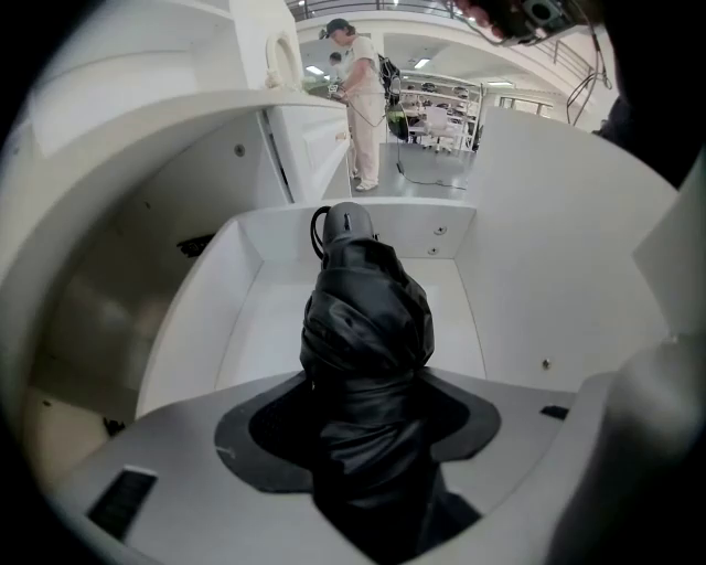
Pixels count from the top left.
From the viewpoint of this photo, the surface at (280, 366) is 159 mm away.
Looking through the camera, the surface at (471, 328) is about 160 mm away.
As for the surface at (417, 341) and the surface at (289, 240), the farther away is the surface at (289, 240).
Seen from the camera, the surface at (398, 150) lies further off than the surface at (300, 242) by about 2136 mm.
